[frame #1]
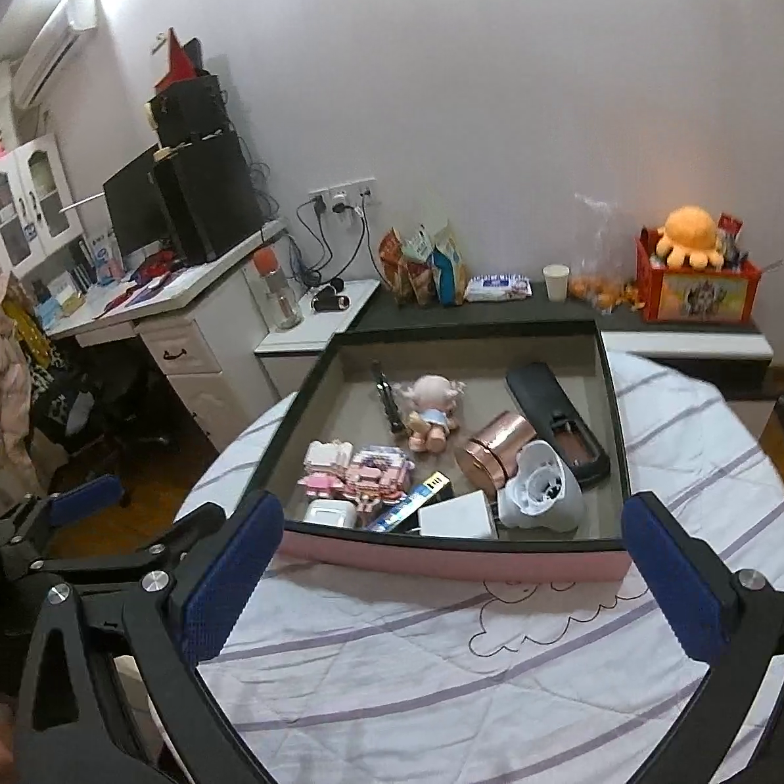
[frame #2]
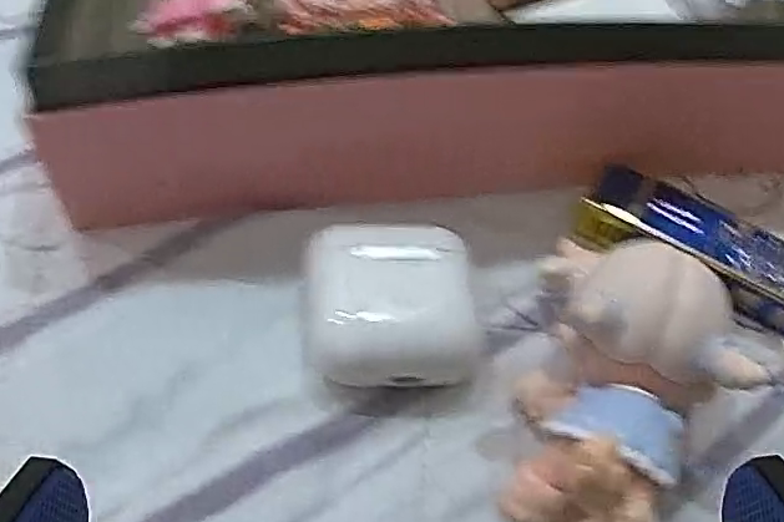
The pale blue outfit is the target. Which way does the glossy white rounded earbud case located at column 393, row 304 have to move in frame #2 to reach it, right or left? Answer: right
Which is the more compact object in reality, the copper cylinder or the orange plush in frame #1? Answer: the copper cylinder
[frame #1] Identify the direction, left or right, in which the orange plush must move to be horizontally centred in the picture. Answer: left
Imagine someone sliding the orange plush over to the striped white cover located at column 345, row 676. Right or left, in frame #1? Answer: left
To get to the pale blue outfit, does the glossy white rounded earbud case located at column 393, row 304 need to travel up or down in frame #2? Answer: down
